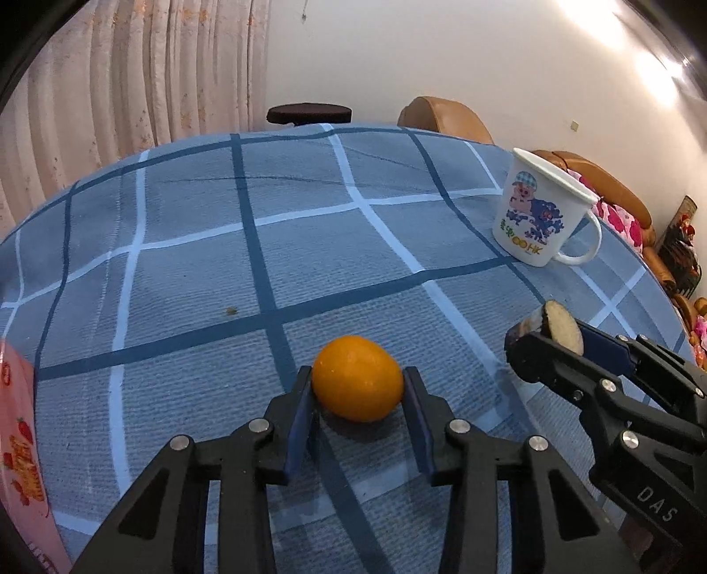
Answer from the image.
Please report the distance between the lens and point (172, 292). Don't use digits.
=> fifteen centimetres
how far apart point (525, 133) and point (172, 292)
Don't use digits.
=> two hundred eighty-three centimetres
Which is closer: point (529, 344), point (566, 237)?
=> point (529, 344)
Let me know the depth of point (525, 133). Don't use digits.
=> one hundred seventy-eight centimetres
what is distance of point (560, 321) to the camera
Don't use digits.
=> ten centimetres
